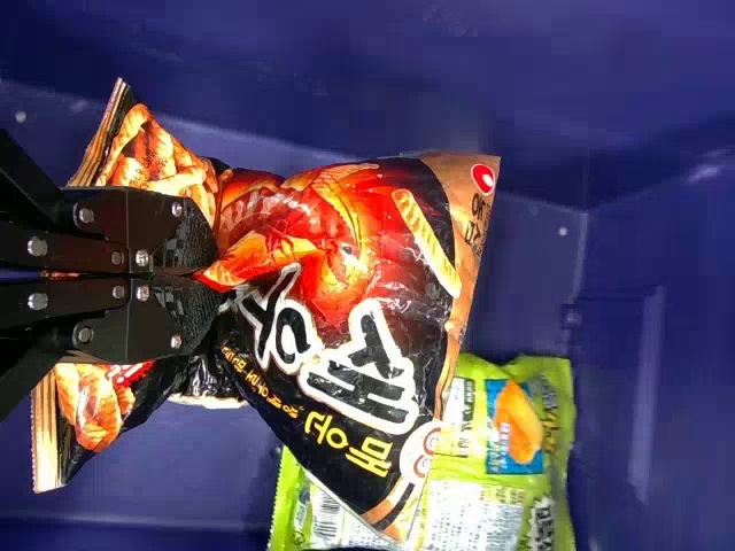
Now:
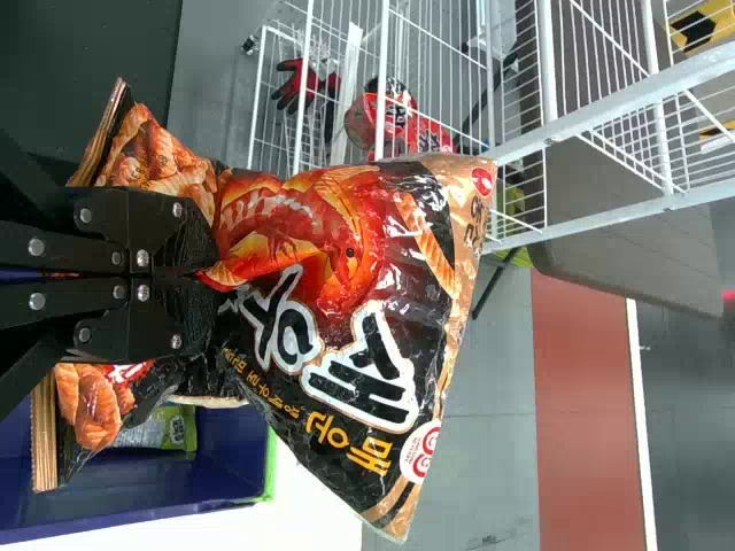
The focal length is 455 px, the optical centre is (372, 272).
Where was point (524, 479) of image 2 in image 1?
out of view
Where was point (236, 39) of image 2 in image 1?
out of view
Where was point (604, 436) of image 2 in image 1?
out of view
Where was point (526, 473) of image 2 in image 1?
out of view
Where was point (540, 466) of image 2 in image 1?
out of view
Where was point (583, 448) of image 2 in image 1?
out of view
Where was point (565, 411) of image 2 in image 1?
out of view
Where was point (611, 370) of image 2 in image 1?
out of view
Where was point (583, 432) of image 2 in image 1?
out of view
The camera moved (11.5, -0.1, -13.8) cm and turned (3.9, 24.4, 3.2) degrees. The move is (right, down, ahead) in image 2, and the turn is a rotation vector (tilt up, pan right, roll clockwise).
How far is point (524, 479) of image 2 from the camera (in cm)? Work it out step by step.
In image 1: out of view, so can't triangulate
Estimated depth ≈ 48.3 cm
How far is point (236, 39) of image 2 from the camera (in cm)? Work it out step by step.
In image 1: out of view, so can't triangulate
Estimated depth ≈ 36.1 cm
